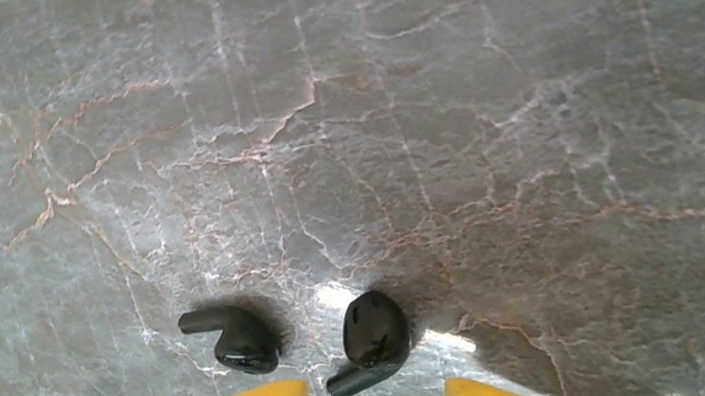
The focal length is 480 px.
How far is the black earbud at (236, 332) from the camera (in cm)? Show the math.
Actual span ≈ 1.3 cm
Edge pixels: (217, 357), (250, 314)
Apparent span = √((250 - 217)² + (357 - 314)²) = 54 px
Depth = focal length × actual span / apparent span = 480 × 1.3 / 54 = 11.6 cm
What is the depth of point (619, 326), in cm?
8.8
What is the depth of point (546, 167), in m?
0.086
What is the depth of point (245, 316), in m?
0.124
